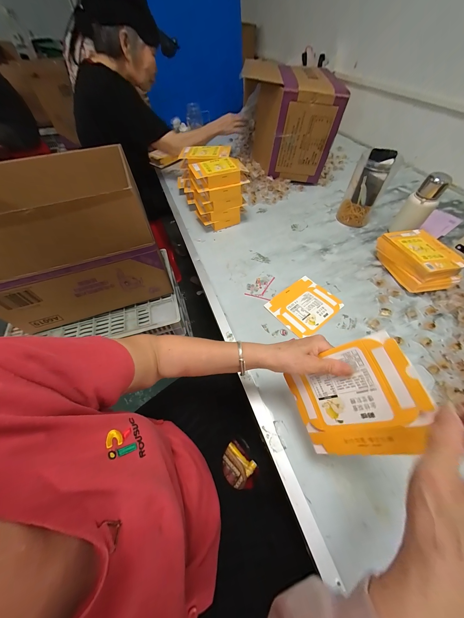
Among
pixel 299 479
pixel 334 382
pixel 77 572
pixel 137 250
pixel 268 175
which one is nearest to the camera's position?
pixel 77 572

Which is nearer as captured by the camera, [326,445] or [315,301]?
[326,445]

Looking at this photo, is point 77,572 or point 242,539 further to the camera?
point 242,539

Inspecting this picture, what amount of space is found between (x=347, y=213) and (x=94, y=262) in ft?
2.79

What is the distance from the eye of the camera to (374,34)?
102.7 cm

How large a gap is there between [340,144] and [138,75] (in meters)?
1.01

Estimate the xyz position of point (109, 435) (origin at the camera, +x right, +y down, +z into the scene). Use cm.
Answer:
(-12.7, 13.2, 21.8)

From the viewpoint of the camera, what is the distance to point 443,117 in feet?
2.97

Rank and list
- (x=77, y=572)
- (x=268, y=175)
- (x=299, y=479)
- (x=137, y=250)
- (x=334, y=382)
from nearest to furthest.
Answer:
(x=77, y=572) < (x=334, y=382) < (x=299, y=479) < (x=137, y=250) < (x=268, y=175)

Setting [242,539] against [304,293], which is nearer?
[242,539]

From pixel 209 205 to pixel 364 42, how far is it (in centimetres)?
129.4

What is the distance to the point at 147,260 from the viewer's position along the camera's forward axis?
710 mm

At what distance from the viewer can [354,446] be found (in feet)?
0.93

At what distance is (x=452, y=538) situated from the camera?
0.14m

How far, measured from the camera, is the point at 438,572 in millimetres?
136

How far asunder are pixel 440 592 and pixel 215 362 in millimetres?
273

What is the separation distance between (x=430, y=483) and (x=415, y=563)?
0.05m

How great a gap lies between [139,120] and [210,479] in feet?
3.31

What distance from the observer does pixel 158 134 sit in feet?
2.56

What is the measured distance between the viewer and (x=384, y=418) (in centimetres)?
25.4

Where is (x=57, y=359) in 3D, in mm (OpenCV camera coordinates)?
(-168, 49, 202)

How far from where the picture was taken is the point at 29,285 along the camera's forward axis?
0.63 metres

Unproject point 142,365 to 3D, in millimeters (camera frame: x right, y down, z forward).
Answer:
(-139, 87, 326)
